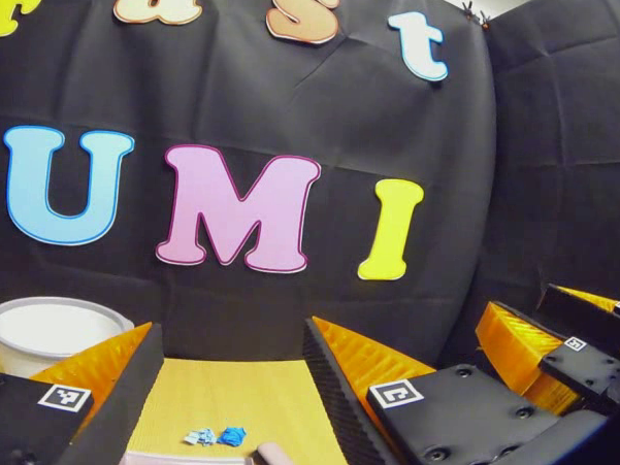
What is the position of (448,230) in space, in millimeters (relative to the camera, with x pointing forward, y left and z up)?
(957, -428, -7)

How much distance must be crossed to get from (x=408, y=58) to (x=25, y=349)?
3.706ft

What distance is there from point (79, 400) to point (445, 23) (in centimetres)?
131.8

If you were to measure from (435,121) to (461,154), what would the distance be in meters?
0.146

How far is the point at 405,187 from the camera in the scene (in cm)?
88.3

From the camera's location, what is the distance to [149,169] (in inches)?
25.55

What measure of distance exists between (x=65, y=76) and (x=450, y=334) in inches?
56.92

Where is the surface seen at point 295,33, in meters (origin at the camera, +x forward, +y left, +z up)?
(0.698, 0.006, 0.565)

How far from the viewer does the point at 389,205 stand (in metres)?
0.873

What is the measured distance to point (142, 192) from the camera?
0.650m

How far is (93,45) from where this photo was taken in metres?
0.530

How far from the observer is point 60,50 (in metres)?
0.497

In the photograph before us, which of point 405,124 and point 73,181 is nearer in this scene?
point 73,181

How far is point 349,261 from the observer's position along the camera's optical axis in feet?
2.817

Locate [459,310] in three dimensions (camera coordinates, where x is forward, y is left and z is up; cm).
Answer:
(103.4, -52.7, -31.5)

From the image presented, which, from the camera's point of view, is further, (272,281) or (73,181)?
(272,281)

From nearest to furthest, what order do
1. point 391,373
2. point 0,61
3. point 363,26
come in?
1. point 391,373
2. point 0,61
3. point 363,26

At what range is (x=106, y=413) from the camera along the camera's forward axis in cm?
6.7

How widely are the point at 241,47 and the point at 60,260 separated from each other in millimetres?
733

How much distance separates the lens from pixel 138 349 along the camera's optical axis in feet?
0.356

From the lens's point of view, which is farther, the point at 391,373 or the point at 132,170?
the point at 132,170

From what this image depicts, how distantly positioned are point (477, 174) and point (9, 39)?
4.724ft

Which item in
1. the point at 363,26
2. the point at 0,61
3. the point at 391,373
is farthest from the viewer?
the point at 363,26
